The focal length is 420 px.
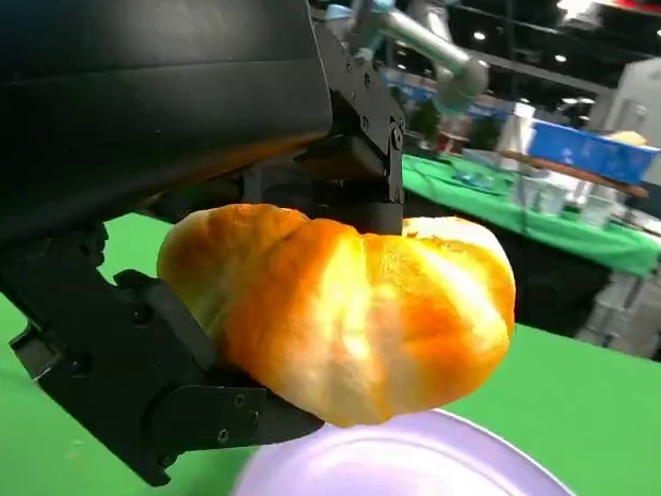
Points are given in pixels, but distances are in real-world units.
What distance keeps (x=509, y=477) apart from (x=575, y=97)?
4905 mm

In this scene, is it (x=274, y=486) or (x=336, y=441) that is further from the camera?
(x=336, y=441)

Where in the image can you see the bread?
(345, 308)

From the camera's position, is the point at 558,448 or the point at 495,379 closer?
the point at 558,448

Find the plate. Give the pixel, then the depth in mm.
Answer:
(420, 464), 244 mm

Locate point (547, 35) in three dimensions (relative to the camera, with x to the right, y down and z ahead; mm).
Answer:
(2152, -2117, 4094)

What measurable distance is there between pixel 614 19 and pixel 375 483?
5036 mm

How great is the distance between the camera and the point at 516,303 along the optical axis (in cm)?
84.6

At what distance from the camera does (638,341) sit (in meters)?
1.956

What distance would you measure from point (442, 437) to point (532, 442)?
8.7 cm

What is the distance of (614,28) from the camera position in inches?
152.79

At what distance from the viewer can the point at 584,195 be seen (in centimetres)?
87.0

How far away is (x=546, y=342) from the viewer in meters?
0.459

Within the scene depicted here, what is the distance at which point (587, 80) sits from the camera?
4122 millimetres

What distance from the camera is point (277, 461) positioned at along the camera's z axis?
21.4 cm

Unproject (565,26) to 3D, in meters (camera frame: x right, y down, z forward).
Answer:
(2.267, -2.151, 3.973)

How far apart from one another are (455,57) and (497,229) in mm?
772

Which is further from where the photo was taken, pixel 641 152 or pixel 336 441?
pixel 641 152

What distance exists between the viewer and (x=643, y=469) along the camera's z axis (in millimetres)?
292
